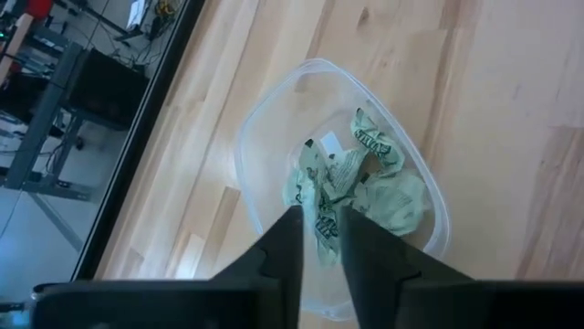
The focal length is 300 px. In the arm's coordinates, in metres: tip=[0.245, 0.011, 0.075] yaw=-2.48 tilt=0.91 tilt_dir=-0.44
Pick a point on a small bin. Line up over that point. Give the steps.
Small bin: pixel (305, 111)
Spot straight below the gripper: (383, 249)
Offset right in the image ≈ -0.049 m
Offset up in the image ≈ 0.115 m
Image right, in the arm's axes = (cos(yaw), sin(yaw)) = (cos(-2.48), sin(-2.48)) = (-0.789, -0.614)
Image up, in the arm's axes = (-sin(yaw), cos(yaw)) = (0.614, -0.789)
Move = offset right × image right + offset up × image up = -0.049 × (-0.789, -0.614) + 0.115 × (0.614, -0.789) = (0.109, -0.061) m
New position = tip + move = (0.245, 0.011) + (0.109, -0.061) = (0.354, -0.050) m
Distance to move = √(0.109² + (-0.061)²) = 0.125 m
Lined up to begin with (within 0.02 m)? 0.125 ≥ 0.02, so no
